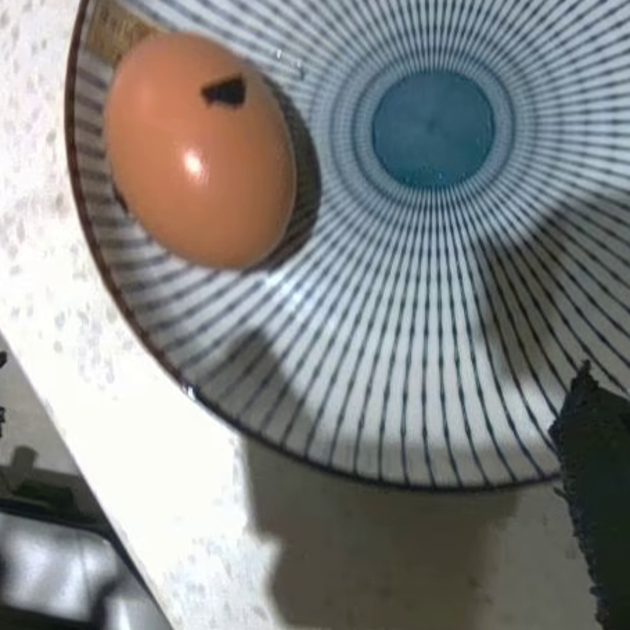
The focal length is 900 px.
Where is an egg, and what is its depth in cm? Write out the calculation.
Position in the image: (197, 143)
Endpoints: (175, 32), (222, 267)
Apparent span = sqrt((222 - 175)**2 + (267 - 32)**2) = 240 px
Actual span ~ 5.3 cm
Distance = focal length * actual span / apparent span = 900 * 5.3 / 240 = 19.9 cm
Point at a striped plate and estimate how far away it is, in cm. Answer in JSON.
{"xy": [585, 104], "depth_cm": 22.0}
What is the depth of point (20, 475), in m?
1.08
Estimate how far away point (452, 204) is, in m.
0.23
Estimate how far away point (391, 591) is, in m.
0.24
